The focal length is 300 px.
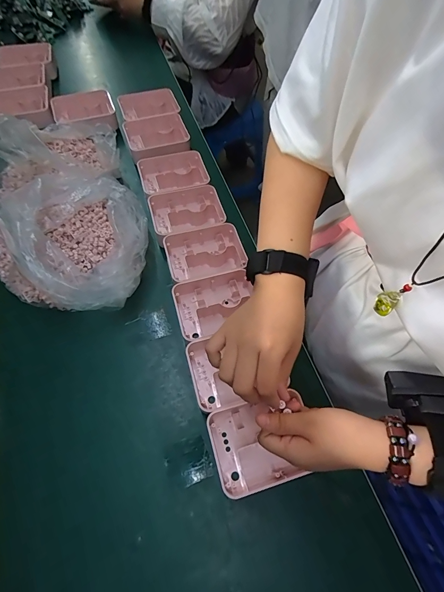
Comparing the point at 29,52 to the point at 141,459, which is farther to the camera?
the point at 29,52

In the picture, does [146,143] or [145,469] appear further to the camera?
[146,143]

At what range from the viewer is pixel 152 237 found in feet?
1.85

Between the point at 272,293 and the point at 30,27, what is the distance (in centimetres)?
111.0

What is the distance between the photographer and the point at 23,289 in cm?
48.7

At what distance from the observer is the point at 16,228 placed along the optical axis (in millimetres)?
393

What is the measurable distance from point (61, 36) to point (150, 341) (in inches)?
38.76

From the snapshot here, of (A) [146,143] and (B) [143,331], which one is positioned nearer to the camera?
(B) [143,331]

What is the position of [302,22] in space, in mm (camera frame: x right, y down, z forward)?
(161, -547, 610)

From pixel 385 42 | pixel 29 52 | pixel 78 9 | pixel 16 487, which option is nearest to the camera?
pixel 385 42

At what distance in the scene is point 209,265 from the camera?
0.54 m

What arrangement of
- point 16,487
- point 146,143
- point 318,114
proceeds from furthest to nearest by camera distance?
point 146,143, point 16,487, point 318,114

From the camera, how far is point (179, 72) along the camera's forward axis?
3.472ft

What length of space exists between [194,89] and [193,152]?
57.4 cm

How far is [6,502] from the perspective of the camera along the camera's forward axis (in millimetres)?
391

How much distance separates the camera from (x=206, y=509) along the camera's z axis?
37.5cm

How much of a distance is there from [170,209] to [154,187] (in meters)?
0.07

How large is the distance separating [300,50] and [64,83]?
790mm

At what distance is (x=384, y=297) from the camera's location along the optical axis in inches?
10.13

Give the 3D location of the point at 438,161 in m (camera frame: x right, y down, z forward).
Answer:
(0.129, -0.080, 0.182)

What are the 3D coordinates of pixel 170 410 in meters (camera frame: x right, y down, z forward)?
(-0.073, 0.161, 0.430)

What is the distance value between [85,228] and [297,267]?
1.294 ft

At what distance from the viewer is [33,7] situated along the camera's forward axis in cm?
86.8
